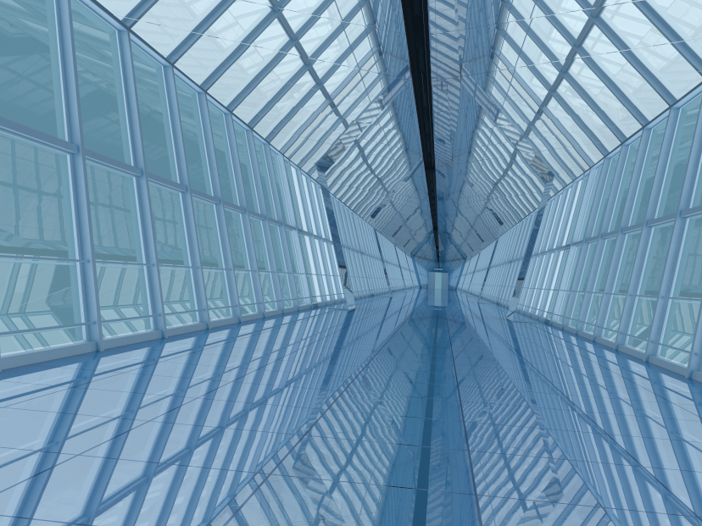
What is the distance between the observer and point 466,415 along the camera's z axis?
6124mm

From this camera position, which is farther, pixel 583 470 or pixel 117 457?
pixel 583 470

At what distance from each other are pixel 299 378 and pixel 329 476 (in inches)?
137

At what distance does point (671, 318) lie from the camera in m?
25.2

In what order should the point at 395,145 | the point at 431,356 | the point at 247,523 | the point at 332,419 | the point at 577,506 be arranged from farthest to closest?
the point at 395,145 > the point at 431,356 > the point at 332,419 > the point at 577,506 > the point at 247,523

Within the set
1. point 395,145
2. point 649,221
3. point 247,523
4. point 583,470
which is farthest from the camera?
point 395,145

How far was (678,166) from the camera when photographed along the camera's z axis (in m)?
28.6

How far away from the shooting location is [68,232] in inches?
1309

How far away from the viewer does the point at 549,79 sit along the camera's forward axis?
1037 centimetres

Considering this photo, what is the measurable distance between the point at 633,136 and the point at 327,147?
746 centimetres

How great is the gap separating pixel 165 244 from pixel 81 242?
21430 mm

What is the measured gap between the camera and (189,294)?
94.9 ft

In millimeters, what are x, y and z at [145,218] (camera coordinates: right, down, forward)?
(-2985, -644, 10763)

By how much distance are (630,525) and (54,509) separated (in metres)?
2.43

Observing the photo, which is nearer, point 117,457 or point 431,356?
point 117,457

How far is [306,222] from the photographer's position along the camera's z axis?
76.0 ft

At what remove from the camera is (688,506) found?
401cm

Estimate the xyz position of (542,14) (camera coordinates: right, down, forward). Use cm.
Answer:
(211, -262, 746)

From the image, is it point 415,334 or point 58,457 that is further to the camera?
point 415,334

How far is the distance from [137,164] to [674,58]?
8.07 metres

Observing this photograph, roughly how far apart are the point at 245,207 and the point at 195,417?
1168 cm

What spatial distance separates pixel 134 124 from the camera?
1083 centimetres

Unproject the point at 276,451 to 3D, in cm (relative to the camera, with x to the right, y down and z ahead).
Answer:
(-41, 100, 455)
